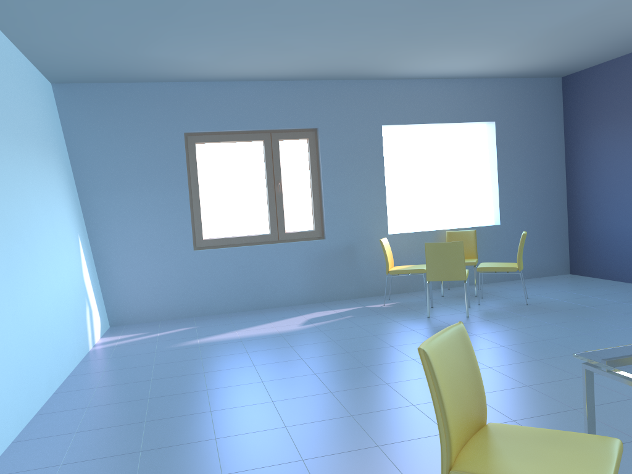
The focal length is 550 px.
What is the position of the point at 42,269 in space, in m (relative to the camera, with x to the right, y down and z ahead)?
(-1.79, 0.21, 3.59)

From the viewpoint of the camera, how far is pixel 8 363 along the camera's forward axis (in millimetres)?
2881

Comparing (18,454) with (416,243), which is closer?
(18,454)

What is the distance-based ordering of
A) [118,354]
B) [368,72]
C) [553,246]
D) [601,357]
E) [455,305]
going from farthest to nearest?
[553,246], [368,72], [455,305], [118,354], [601,357]

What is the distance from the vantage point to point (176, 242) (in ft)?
19.1

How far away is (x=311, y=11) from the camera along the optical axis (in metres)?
3.93

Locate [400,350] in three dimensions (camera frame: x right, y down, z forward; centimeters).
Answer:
(63, 84, 403)

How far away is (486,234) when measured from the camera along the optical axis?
672 centimetres

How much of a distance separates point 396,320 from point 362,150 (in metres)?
2.16

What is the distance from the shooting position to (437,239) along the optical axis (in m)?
6.56

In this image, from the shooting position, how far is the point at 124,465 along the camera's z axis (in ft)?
8.12

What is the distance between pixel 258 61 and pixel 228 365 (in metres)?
2.85

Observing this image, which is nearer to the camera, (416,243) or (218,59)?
(218,59)

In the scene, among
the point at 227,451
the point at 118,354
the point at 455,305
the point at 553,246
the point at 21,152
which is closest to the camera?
the point at 227,451

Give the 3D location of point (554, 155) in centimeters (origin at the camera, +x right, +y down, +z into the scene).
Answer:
(301, -103, 692)

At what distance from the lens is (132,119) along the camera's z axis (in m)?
5.65

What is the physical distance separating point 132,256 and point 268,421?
3.38m

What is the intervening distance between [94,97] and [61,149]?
0.70 m

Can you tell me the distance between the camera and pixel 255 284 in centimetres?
604

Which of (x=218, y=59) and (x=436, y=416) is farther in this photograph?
(x=218, y=59)

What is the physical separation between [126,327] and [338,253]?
241cm

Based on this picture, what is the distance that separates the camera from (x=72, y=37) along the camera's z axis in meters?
4.14

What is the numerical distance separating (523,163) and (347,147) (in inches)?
90.0
